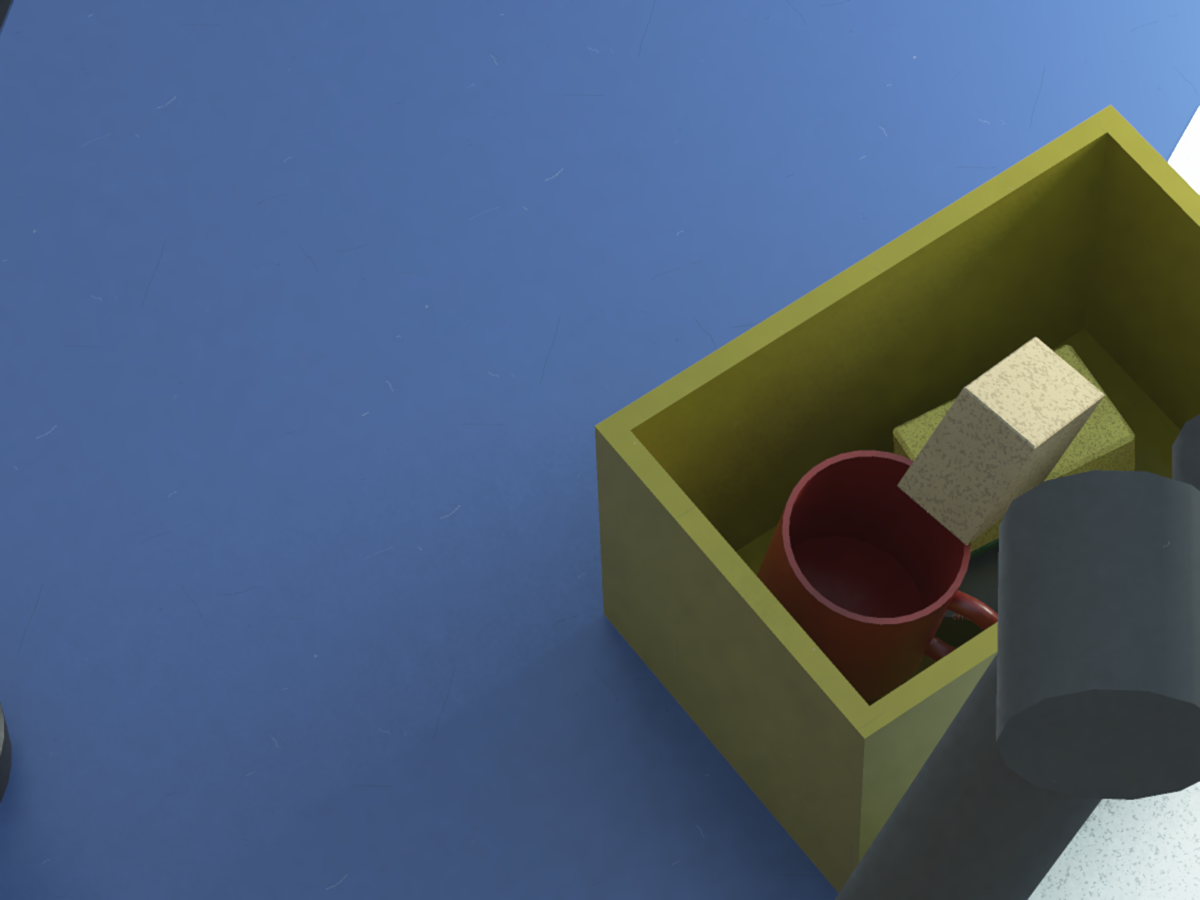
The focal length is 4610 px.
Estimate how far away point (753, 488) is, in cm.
220.4
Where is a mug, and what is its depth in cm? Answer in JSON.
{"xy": [868, 570], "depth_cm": 219.0}
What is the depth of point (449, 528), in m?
2.26
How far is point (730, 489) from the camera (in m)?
2.19
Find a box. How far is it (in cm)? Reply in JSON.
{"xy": [1000, 439], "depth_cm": 205.9}
